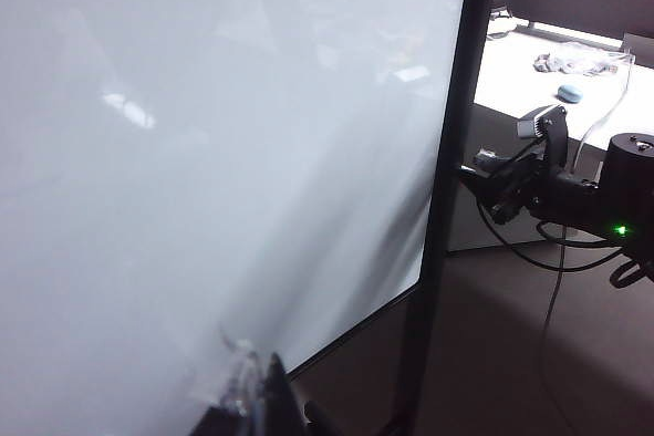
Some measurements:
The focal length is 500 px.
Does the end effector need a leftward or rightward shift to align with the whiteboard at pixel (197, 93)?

My answer: left.

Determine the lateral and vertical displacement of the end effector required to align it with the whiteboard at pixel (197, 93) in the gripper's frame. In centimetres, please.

Move 7.5 cm to the left and 4.8 cm down.

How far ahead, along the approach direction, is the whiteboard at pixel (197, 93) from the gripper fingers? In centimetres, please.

Roughly 28.2 cm ahead of the tips.

